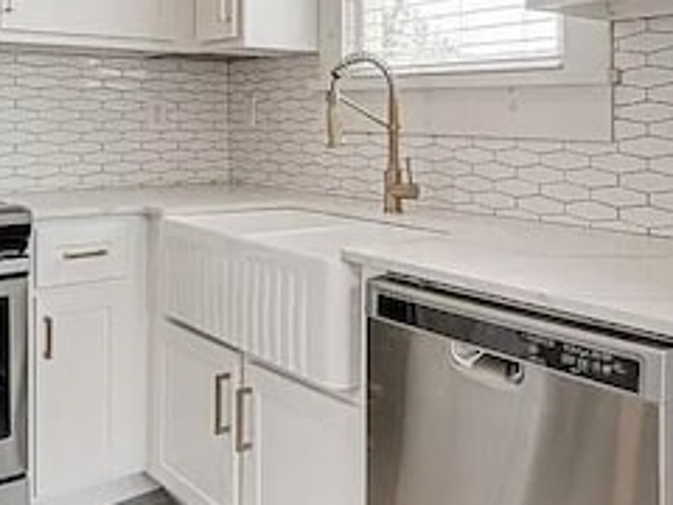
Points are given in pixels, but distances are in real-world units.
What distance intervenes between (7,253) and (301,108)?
115cm

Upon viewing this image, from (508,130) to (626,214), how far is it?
0.42 meters

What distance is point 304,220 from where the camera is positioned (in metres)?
2.48

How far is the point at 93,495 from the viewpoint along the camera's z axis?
2.77 meters

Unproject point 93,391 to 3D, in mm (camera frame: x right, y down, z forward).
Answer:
(-714, 394, 2666)

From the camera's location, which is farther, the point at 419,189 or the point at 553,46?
the point at 419,189

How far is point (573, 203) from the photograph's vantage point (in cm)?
214

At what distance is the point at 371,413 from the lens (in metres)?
1.79

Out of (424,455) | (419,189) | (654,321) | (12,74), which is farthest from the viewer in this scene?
(12,74)

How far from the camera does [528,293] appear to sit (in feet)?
4.68

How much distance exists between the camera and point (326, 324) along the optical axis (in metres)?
1.85

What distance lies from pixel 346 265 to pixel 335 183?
1.13 metres

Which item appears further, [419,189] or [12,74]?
[12,74]

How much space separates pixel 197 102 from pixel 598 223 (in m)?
1.85

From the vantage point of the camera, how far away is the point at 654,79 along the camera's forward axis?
1.89 meters

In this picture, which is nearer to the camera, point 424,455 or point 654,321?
point 654,321

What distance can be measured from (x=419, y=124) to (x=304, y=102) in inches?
24.7

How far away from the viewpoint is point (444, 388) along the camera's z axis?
1609mm

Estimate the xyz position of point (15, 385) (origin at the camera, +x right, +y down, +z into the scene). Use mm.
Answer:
(-881, 351, 2487)

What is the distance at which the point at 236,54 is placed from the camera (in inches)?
120

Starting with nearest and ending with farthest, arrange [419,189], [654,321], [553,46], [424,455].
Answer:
1. [654,321]
2. [424,455]
3. [553,46]
4. [419,189]

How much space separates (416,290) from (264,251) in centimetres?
50

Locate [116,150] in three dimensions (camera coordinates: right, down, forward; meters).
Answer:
(-0.82, -0.39, 3.23)
